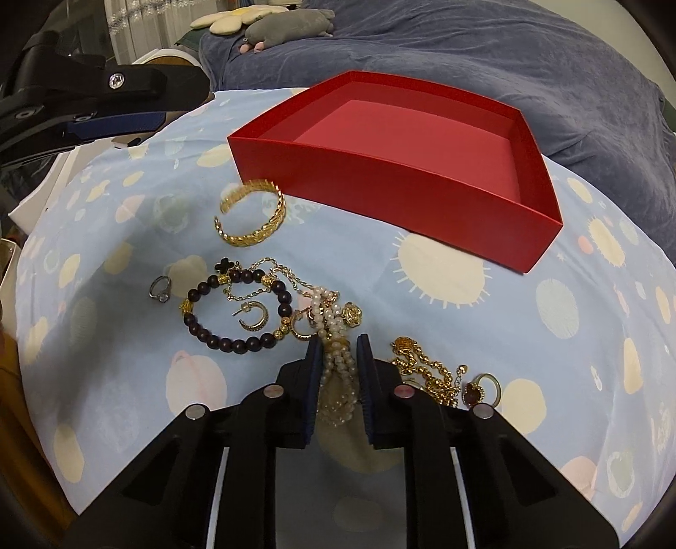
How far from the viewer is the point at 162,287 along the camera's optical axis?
0.15 m

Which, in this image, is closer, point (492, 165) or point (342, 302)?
point (342, 302)

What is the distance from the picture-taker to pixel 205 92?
0.233 feet

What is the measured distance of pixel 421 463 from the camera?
0.05 m

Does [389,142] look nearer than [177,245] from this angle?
No

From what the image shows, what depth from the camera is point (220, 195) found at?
0.20 meters

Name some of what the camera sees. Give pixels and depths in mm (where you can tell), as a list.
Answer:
- cream pearl strand [335,359]
- gold cuff [252,218]: 184 mm

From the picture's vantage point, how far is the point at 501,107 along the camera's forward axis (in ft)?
0.75

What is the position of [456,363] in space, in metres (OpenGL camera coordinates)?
(0.062, -0.047, -0.121)

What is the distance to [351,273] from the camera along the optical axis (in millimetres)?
154

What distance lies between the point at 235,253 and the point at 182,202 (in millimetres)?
98

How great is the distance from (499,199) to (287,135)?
0.21 meters

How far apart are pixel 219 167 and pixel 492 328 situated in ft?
0.89

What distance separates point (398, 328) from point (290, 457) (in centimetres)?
8.6

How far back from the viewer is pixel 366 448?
100 millimetres

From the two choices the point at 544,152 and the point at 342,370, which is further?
the point at 544,152

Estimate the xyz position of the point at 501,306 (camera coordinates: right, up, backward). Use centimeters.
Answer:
(10.1, -2.0, -13.7)

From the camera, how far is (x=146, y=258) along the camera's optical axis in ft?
0.55
